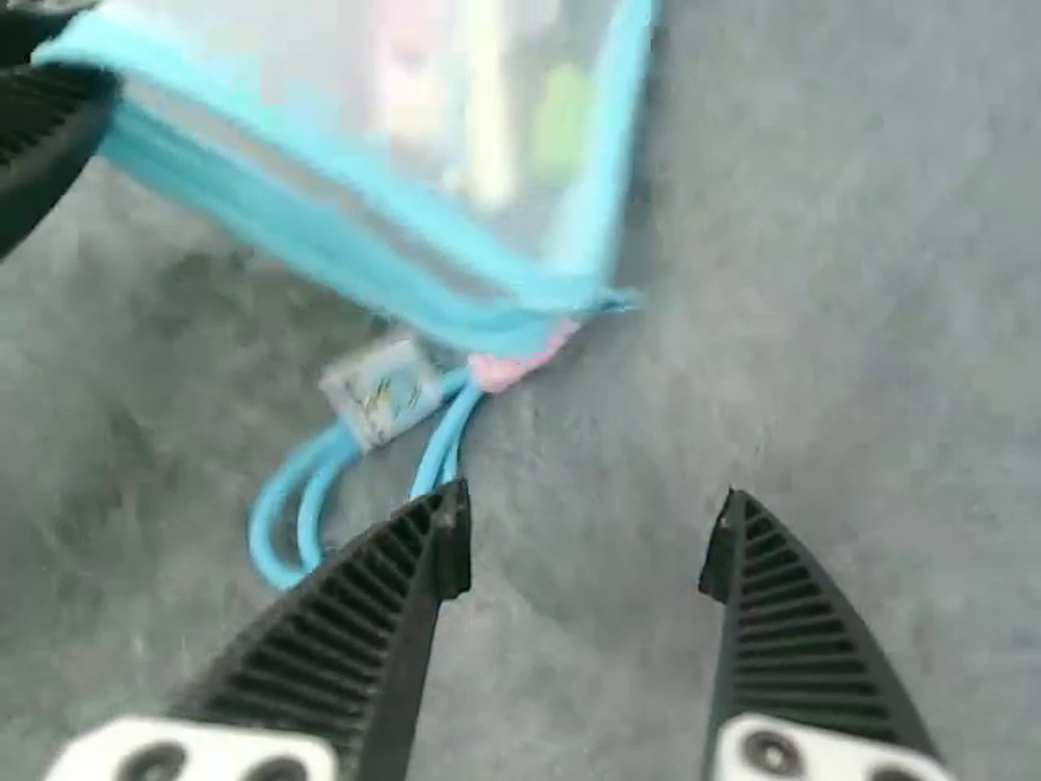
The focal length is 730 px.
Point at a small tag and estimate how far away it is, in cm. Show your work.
Location: (381, 389)
Edges: (340, 415), (427, 360)
Span in the image = sqrt((427 - 340)^2 + (415 - 360)^2) = 103 px
True span ≈ 3.2 cm
Distance from the camera = focal length * true span / span in the image = 730 * 3.2 / 103 = 22.7 cm
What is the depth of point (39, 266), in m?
0.221
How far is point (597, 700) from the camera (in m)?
0.226
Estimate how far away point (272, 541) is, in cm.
21.7
